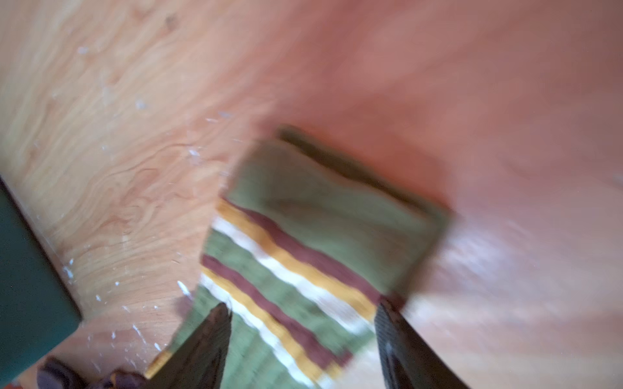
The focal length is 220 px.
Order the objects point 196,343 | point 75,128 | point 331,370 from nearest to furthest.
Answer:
1. point 196,343
2. point 331,370
3. point 75,128

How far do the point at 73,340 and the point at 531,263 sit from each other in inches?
18.20

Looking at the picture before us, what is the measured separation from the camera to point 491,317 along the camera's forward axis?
0.294 ft

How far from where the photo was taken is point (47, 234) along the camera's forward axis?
222 millimetres

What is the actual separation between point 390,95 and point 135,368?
34.0cm

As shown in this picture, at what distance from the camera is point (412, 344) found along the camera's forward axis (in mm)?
69

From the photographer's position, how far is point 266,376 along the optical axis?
0.452 feet

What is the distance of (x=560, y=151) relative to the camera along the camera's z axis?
0.068 meters

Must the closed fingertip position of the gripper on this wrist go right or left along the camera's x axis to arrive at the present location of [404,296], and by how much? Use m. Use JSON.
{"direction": "right", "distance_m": 0.046}

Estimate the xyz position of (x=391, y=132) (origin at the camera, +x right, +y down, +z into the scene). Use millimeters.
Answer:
(34, -20, 84)

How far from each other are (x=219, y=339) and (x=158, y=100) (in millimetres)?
118

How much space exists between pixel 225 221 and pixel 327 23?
0.320 feet

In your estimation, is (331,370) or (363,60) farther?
(331,370)

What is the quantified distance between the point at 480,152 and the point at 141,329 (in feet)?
0.934

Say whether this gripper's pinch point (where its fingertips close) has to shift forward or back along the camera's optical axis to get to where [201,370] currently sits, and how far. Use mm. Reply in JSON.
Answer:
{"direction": "back", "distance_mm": 27}

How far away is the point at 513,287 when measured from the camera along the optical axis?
0.084 m

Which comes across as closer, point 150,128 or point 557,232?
point 557,232

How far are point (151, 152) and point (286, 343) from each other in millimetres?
133

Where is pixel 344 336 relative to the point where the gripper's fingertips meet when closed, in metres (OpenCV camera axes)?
(0.021, 0.018, 0.013)

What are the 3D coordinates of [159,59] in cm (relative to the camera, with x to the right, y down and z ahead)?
(-7.5, -6.3, 11.4)

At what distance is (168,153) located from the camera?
0.130 m

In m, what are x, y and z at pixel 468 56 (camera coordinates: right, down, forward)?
(0.053, -0.040, 0.070)

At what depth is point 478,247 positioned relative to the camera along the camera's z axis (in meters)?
0.084

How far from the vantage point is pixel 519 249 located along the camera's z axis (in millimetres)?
80

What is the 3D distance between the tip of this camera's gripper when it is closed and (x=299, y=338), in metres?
0.035

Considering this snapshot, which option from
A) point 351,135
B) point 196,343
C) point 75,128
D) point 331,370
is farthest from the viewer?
point 75,128

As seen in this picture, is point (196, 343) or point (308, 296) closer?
point (196, 343)
